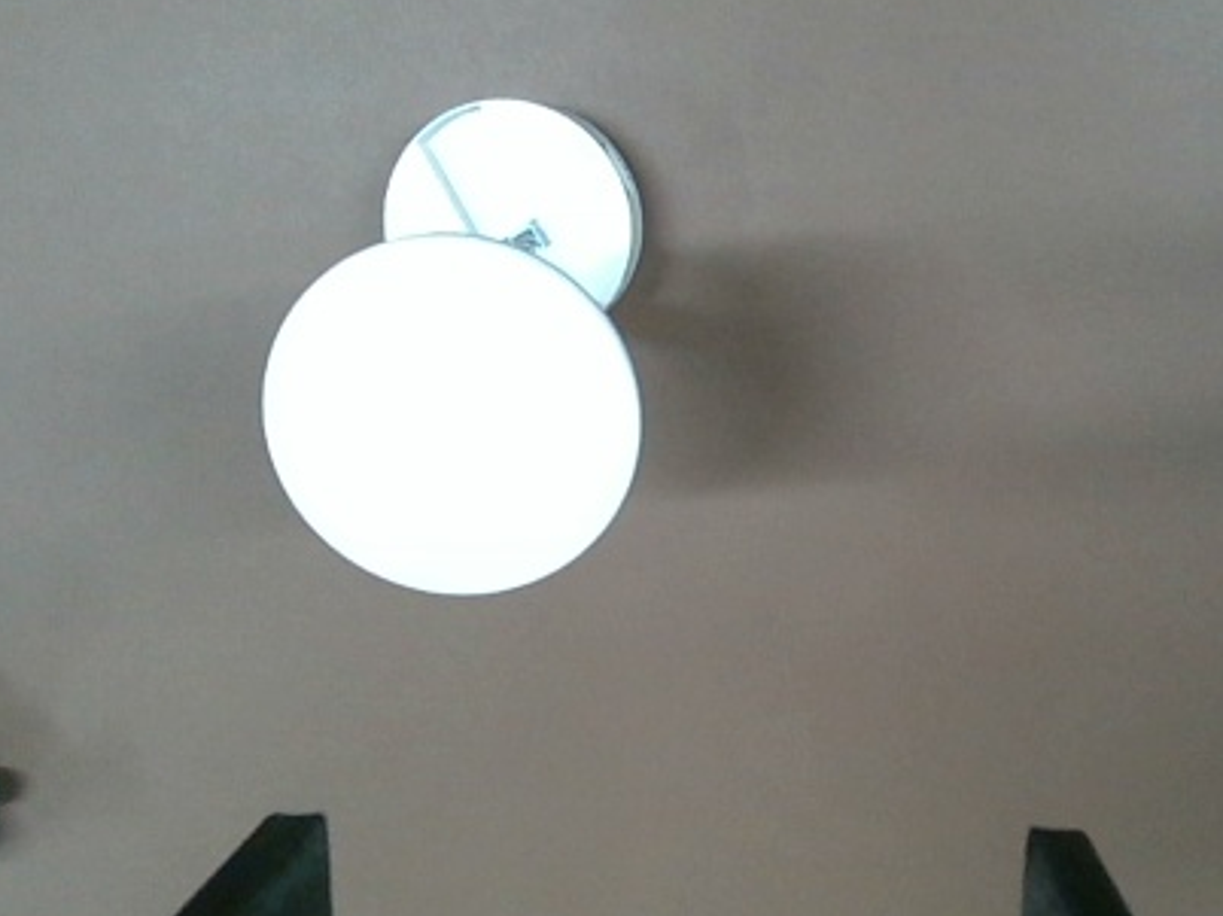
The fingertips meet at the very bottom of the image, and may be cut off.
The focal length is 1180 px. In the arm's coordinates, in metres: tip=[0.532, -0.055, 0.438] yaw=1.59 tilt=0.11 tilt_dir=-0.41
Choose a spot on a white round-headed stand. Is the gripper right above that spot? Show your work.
White round-headed stand: pixel (454, 412)
Spot straight below the gripper: (772, 410)
Error right in the picture: about -0.092 m
Error up in the picture: about 0.037 m
Picture right, in the arm's axes = (cos(yaw), sin(yaw)) = (cos(1.59), sin(1.59)) = (-0.019, 1.000)
Picture up, in the arm's axes = (-sin(yaw), cos(yaw)) = (-1.000, -0.019)
Move = error right * picture right + error up * picture up = -0.092 * (-0.019, 1.000) + 0.037 * (-1.000, -0.019) = (-0.035, -0.093) m
Target = tip + move = (0.532, -0.055) + (-0.035, -0.093) = (0.497, -0.148) m
Distance to move = sqrt((-0.035)^2 + (-0.093)^2) = 0.099 m
Lined up (within 0.02 m)? 0.099 >= 0.02, so no
